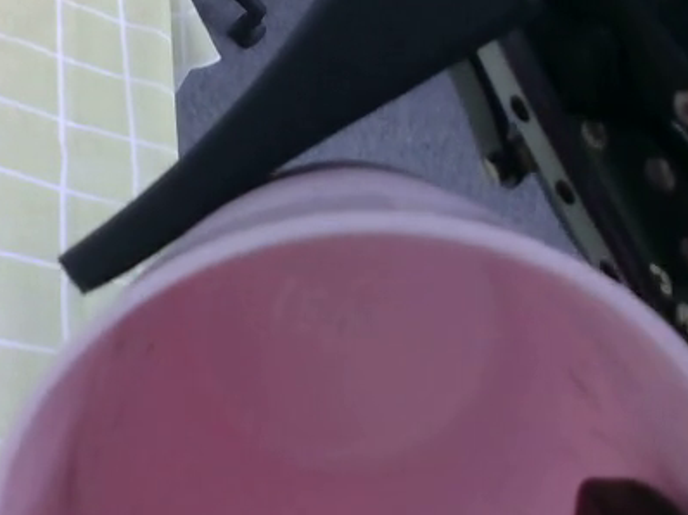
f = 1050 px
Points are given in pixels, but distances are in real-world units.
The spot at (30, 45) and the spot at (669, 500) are 55 centimetres apart.
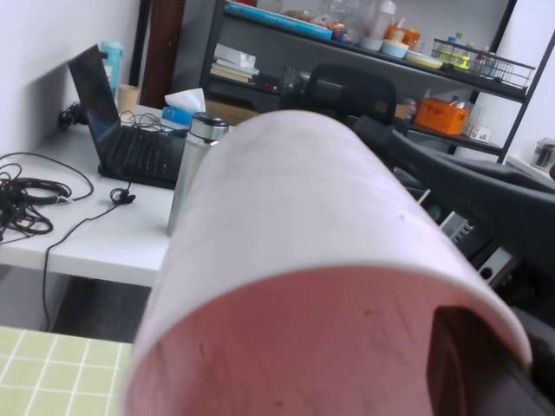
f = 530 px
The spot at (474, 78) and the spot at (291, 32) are 81 centimetres apart.
